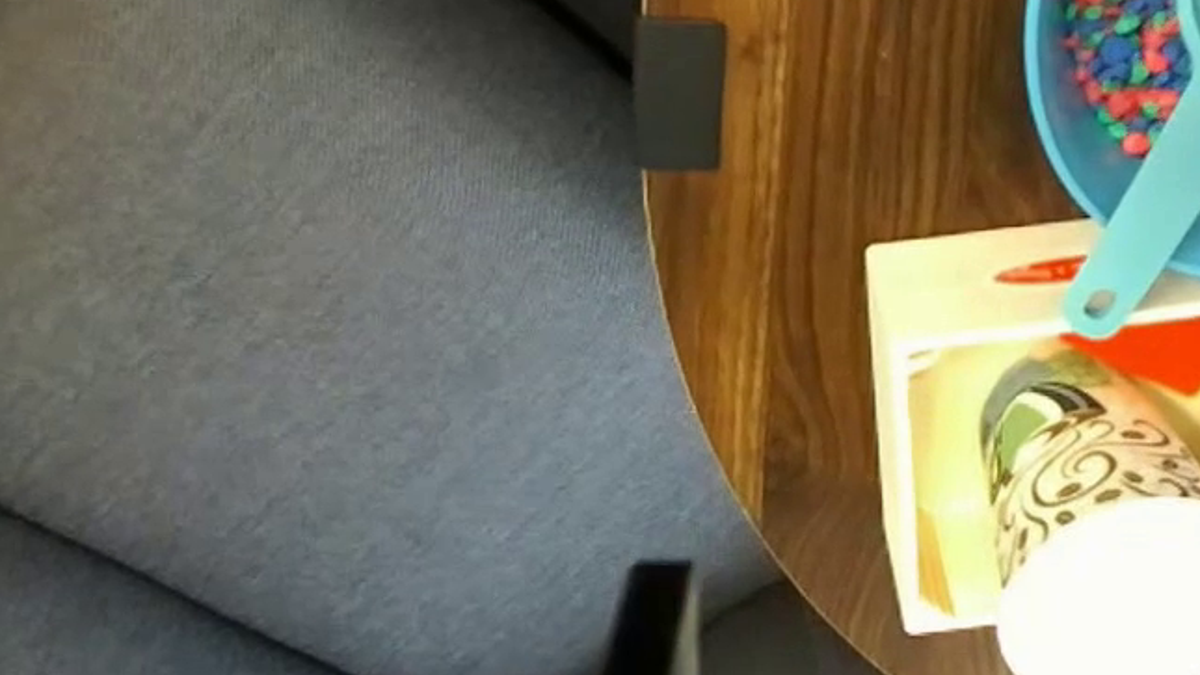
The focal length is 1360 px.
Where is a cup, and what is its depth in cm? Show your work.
Pixel: (1135, 562)
Edges: (997, 606), (1195, 455)
Span in pixels = √((1195 - 997)² + (606 - 455)²) = 249 px
True span ≈ 8.1 cm
Depth = focal length · true span / span in pixels = 1360 · 8.1 / 249 = 44.2 cm
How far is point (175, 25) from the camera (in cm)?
105.1
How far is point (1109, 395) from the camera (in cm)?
46.7
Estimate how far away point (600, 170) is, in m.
1.20
